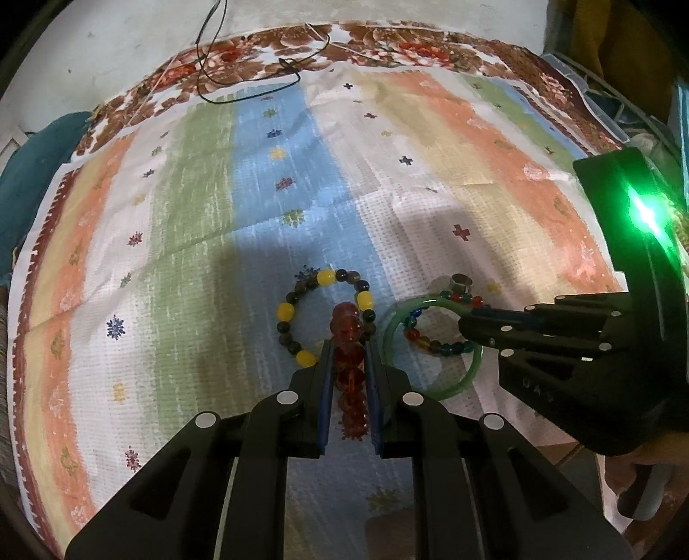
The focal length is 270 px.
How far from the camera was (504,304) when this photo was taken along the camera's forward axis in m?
0.190

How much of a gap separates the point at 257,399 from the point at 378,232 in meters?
0.161

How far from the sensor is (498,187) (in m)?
0.256

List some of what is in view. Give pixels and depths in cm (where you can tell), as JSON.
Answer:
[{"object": "striped cloth", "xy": [194, 216], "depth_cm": 23.3}, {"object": "silver ring", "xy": [461, 282]}, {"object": "red bead bracelet", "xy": [345, 319]}, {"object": "yellow-and-dark bead bracelet", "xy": [302, 302]}, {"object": "thin black cord", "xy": [250, 86]}, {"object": "green bangle", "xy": [388, 340]}]

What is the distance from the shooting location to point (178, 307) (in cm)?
18.6

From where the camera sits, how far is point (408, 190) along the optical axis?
0.244 m

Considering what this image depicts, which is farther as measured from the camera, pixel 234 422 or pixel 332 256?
pixel 332 256

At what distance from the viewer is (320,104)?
33.4cm

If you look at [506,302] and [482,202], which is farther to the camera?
[482,202]

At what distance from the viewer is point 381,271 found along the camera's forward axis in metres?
0.205

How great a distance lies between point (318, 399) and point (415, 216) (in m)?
0.193

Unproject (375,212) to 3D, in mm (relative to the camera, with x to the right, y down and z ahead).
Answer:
(24, -64, 231)

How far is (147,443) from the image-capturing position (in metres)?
0.129

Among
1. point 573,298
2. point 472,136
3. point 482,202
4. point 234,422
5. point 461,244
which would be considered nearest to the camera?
point 234,422

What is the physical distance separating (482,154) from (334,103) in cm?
23.0

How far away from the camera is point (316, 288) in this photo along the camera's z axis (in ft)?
0.655

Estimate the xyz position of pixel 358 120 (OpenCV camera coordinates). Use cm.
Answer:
(1.2, -22.2, 31.1)

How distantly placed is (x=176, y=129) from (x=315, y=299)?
1.318 ft
